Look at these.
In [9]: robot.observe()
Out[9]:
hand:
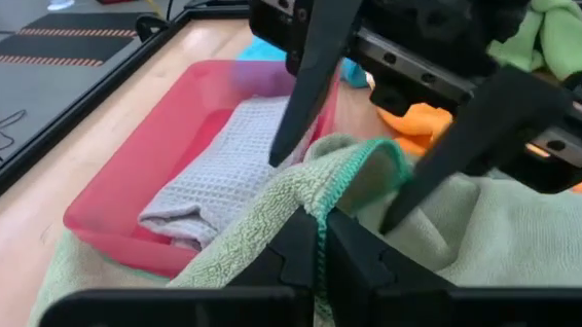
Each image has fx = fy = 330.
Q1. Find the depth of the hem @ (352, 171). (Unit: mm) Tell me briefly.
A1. The depth is 110 millimeters.

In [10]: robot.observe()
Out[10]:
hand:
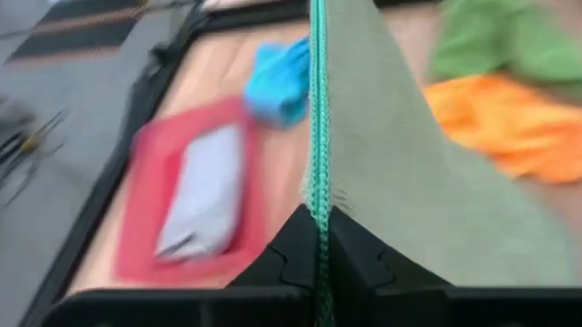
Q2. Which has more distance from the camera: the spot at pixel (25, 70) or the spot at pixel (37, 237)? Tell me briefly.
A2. It's the spot at pixel (25, 70).

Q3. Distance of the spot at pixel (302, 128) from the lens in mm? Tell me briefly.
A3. Looks like 526 millimeters.

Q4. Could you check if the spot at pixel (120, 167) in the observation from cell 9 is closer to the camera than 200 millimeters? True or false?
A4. False

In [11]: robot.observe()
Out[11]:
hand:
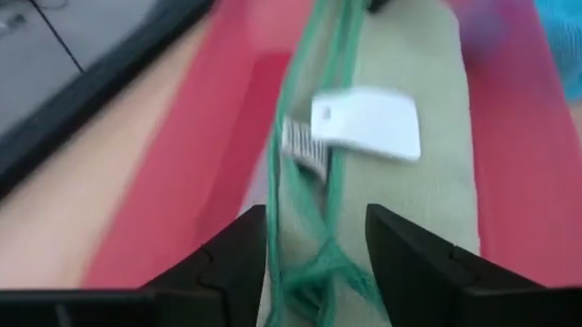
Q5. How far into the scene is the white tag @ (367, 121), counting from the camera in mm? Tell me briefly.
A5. Estimated at 146 millimeters.

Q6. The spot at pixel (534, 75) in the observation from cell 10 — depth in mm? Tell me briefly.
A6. Estimated at 435 millimeters.

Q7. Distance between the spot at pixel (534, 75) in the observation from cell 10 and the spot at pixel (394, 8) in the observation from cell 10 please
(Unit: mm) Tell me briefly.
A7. approx 284 millimeters

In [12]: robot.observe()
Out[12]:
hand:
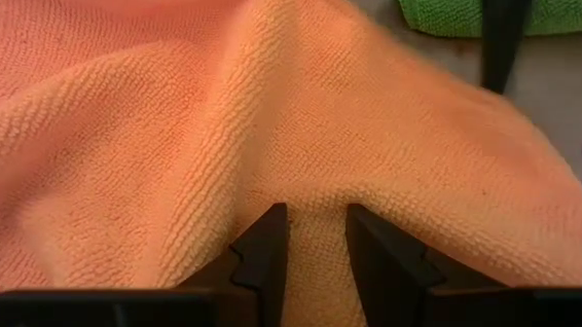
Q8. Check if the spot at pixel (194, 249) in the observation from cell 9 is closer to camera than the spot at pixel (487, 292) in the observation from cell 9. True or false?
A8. False

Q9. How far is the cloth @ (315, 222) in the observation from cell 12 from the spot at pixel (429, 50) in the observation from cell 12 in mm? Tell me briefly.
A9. Roughly 94 millimeters.

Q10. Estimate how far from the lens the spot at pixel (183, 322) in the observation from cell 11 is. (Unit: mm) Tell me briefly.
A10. Depth: 42 millimeters.

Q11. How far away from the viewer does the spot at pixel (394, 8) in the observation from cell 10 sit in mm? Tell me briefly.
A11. Looks like 621 millimeters.

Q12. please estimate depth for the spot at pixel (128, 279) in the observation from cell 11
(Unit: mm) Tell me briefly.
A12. Roughly 175 millimeters from the viewpoint.

